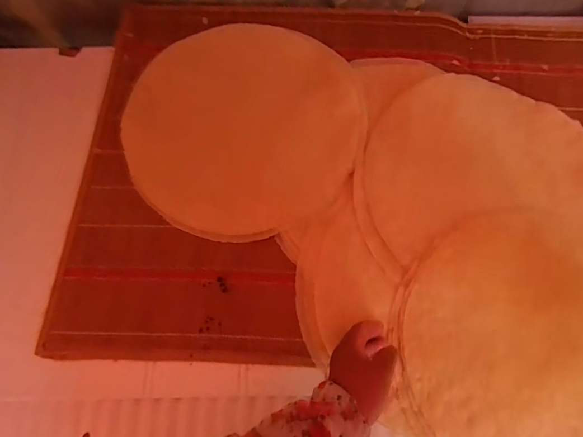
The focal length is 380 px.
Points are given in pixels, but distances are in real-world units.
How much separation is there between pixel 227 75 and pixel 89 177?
270 mm

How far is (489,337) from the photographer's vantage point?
49.2cm

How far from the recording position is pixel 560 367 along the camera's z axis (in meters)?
0.480

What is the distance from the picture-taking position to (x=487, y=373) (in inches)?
18.96

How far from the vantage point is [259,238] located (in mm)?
540

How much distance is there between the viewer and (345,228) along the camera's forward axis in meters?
0.537

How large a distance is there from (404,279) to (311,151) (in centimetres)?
22.9

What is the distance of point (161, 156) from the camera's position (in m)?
0.587

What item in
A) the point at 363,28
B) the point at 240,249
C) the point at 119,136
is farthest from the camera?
the point at 363,28

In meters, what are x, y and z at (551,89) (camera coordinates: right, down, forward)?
(0.431, -0.213, 0.634)

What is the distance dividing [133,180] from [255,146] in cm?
19.1

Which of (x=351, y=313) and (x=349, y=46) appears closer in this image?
(x=351, y=313)

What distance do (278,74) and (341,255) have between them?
0.313m

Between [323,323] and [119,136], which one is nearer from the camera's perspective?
[323,323]

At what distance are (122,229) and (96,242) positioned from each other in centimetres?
3.9

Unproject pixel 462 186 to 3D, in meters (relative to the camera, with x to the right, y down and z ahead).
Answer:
(0.245, -0.045, 0.550)

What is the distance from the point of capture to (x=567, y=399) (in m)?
0.471

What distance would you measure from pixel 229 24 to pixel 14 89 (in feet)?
1.218

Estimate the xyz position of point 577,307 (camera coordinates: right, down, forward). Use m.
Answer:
(0.370, 0.116, 0.497)

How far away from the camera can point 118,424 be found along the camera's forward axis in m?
0.474

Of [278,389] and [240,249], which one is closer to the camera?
[278,389]

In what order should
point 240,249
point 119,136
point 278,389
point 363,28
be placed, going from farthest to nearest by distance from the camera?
point 363,28 → point 119,136 → point 240,249 → point 278,389

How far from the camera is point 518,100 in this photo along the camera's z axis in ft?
1.994
